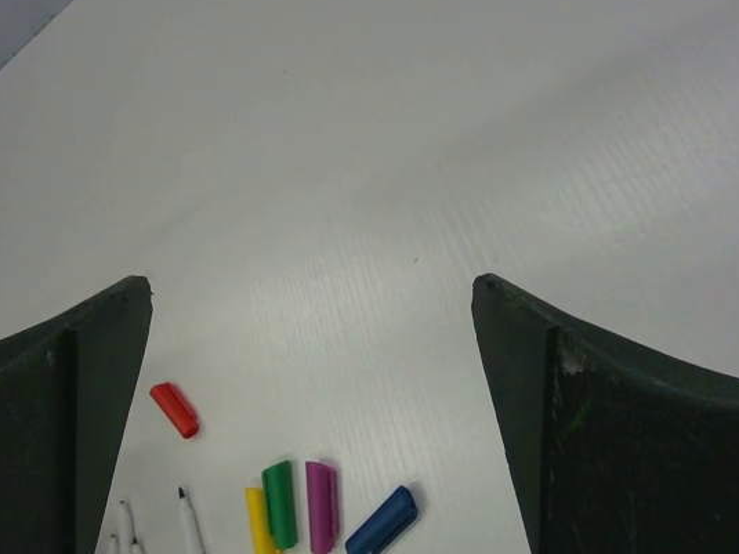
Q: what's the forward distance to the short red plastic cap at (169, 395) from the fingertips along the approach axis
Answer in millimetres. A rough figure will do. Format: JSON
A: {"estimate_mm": 51}
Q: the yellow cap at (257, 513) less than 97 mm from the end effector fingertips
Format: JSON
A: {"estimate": false}
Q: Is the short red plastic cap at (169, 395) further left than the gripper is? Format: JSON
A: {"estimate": true}
